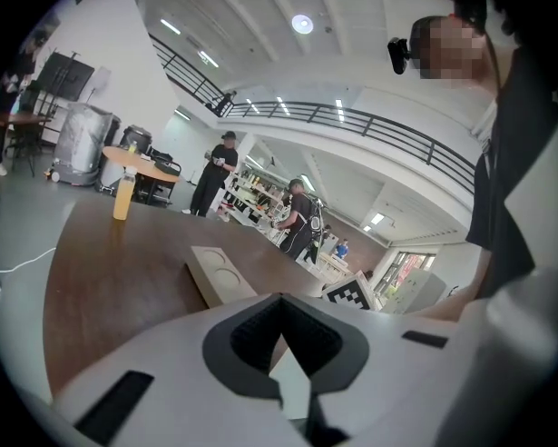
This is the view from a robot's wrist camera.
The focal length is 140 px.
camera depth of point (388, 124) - 187 cm
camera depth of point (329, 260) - 415 cm
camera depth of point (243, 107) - 381 cm
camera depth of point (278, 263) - 83 cm
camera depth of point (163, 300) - 23 cm
